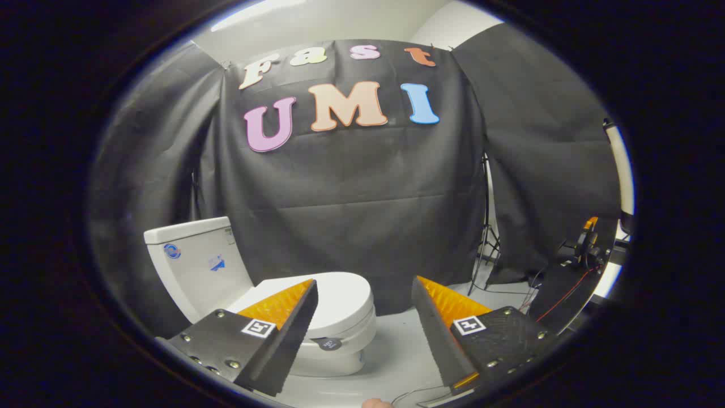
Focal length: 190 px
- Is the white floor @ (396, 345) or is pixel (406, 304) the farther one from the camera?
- Pixel (406, 304) sits farther back.
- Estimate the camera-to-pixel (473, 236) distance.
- Its depth is about 91.4 centimeters.
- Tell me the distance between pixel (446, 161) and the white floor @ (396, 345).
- Looks like 96.9 centimeters.
